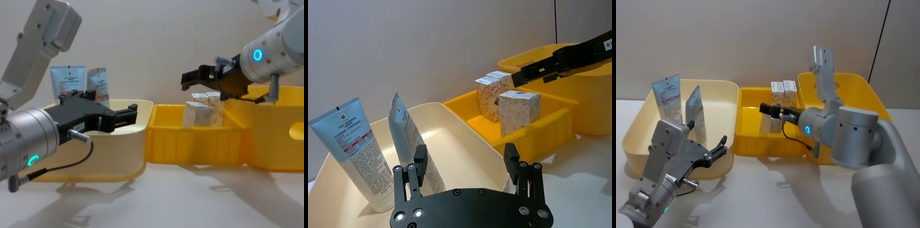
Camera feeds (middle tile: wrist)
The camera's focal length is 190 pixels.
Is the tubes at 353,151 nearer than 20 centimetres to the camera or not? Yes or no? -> no
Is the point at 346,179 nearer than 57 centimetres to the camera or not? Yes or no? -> yes
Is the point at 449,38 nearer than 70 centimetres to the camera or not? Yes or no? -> yes
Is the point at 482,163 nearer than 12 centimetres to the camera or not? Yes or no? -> no
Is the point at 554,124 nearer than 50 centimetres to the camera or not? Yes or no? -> yes
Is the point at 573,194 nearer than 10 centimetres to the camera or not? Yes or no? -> no
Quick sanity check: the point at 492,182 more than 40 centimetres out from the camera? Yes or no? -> no
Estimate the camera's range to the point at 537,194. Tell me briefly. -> Its depth is about 13.0 centimetres.
